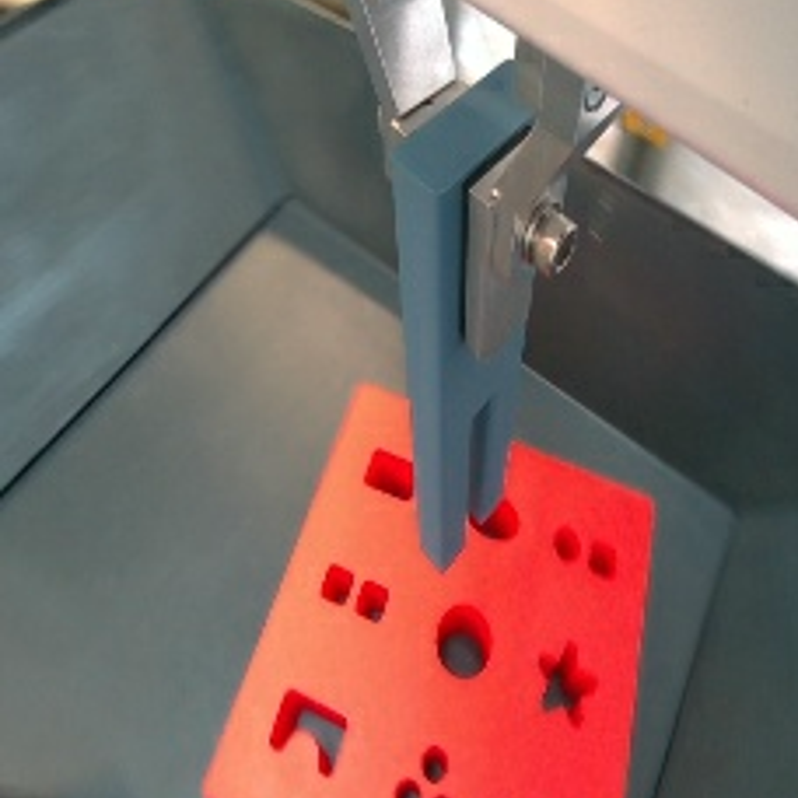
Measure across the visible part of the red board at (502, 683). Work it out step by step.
Real span ≈ 22.9 cm
Edges: (279, 597), (632, 733)
Apparent span = √((632 - 279)² + (733 - 597)²) = 378 px
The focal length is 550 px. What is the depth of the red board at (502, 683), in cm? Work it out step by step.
Distance = focal length · real span / apparent span = 550 · 22.9 / 378 = 33.3 cm
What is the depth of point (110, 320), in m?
0.478
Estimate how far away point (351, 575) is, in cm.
36.7
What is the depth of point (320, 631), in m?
0.347
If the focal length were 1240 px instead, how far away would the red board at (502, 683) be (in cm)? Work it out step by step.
Distance = focal length · real span / apparent span = 1240 · 22.9 / 378 = 75.1 cm
